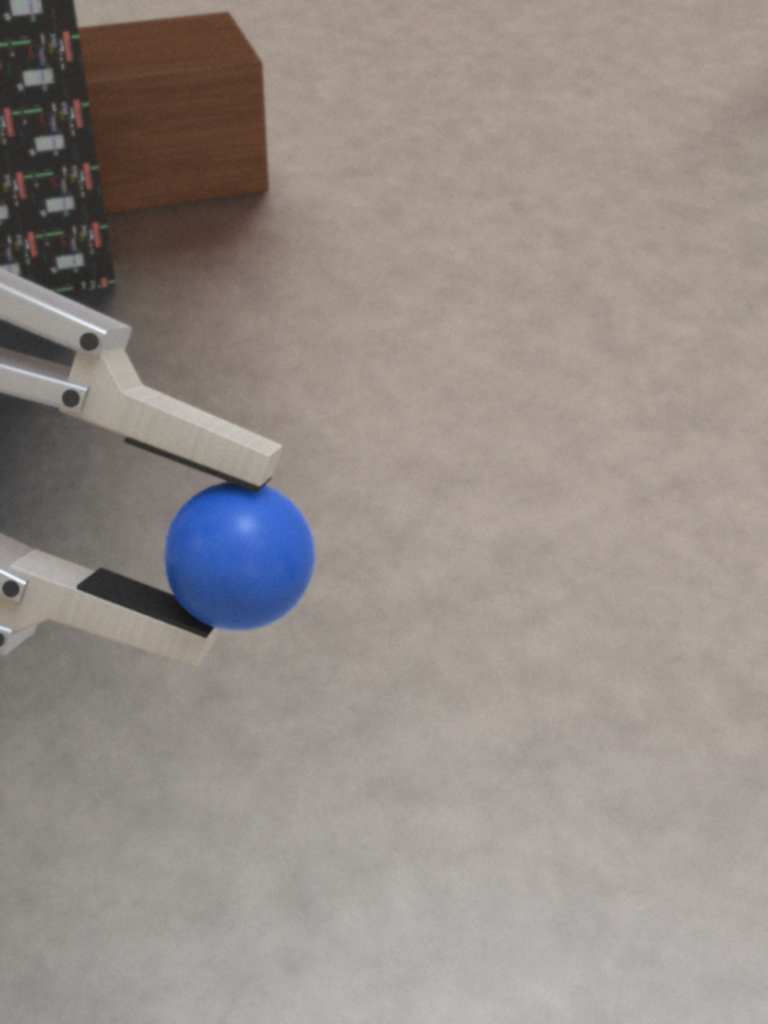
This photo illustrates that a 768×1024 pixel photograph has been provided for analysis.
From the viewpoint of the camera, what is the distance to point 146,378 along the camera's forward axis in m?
1.869

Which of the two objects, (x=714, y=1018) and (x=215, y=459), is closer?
(x=215, y=459)

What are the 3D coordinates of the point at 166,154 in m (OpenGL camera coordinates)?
(-0.379, 0.622, -2.202)

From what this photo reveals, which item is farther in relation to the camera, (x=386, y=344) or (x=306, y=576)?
(x=386, y=344)

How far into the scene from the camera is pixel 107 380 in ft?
1.045

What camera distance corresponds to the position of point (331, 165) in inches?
94.23

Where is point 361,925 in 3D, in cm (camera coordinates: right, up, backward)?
(-2.1, -39.4, -120.4)

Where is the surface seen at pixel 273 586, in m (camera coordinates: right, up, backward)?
(-0.028, -0.019, -0.319)

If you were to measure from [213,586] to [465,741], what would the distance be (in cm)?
108.7

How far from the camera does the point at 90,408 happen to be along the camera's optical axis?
32.0 cm

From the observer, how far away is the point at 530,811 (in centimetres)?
130.4

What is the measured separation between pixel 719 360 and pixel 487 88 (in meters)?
1.041

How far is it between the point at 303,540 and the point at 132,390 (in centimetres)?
5.8

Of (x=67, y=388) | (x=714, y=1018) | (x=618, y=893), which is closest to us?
(x=67, y=388)

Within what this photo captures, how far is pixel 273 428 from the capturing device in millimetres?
1782

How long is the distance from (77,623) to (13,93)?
1667mm

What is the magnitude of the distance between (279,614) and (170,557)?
0.032m

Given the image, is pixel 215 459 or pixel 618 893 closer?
pixel 215 459

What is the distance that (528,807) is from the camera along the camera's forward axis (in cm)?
130.8

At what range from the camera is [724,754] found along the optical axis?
4.469 feet

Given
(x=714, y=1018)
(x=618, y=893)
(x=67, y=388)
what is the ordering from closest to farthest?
(x=67, y=388) < (x=714, y=1018) < (x=618, y=893)

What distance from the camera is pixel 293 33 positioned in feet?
9.471

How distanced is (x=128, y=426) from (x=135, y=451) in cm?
144.7
